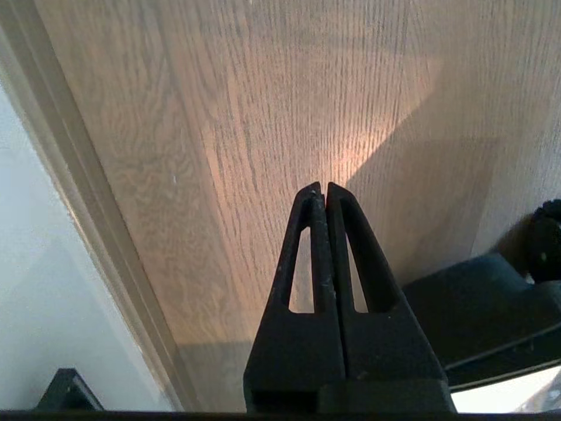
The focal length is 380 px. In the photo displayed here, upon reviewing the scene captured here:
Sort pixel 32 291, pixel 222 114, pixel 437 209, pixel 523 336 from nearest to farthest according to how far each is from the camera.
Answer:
pixel 523 336 < pixel 32 291 < pixel 222 114 < pixel 437 209

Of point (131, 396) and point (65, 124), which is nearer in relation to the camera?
point (65, 124)

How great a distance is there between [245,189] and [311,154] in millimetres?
98

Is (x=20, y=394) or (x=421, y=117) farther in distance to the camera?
(x=421, y=117)

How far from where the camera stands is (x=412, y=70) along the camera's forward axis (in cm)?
41.7

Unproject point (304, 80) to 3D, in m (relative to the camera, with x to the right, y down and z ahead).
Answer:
(0.026, -0.143, 0.426)

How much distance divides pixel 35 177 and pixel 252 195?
0.795ft

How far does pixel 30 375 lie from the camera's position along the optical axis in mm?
380

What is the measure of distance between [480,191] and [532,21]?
8.07 inches

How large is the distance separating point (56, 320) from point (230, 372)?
41.4cm

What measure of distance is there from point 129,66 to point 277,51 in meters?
0.16

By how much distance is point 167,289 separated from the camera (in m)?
0.61

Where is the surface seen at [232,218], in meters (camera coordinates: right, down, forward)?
(-0.068, 0.012, 0.533)

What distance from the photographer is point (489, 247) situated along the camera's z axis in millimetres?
558

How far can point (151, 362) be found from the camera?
0.62 metres

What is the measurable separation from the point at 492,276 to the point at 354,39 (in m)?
0.32

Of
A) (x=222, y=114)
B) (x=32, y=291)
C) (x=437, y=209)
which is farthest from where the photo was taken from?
(x=437, y=209)

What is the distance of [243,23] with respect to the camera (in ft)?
1.28

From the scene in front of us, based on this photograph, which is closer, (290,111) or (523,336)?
(523,336)

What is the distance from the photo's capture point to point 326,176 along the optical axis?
495mm

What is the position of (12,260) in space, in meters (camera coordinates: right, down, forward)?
(-0.250, 0.047, 0.361)

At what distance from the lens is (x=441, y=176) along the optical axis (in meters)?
0.49

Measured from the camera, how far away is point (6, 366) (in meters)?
0.35
